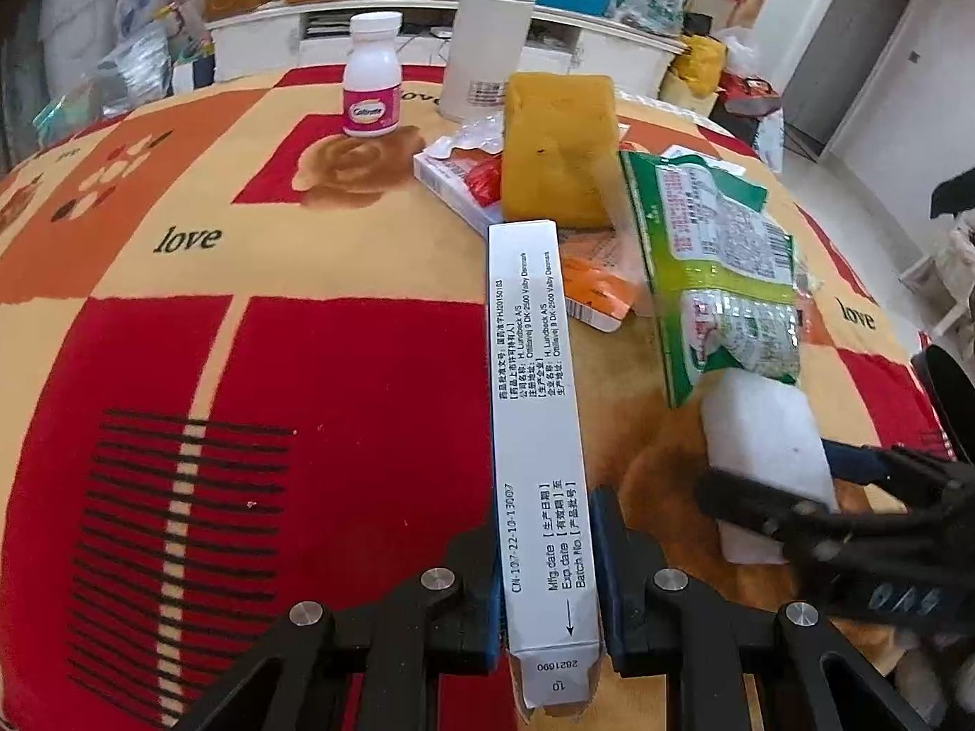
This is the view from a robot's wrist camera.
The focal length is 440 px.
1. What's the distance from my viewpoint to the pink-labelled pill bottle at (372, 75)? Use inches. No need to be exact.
Estimated at 10 in.
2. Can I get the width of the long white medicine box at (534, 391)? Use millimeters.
Close to 20 mm.
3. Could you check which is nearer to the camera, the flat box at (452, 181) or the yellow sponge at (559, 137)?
The yellow sponge is nearer.
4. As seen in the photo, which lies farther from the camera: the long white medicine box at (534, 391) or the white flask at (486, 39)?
The white flask, it's more distant.
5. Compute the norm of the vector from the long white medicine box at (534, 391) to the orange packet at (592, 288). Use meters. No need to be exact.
0.12 m or so.
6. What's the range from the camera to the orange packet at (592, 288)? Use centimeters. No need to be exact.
The depth is 21 cm.
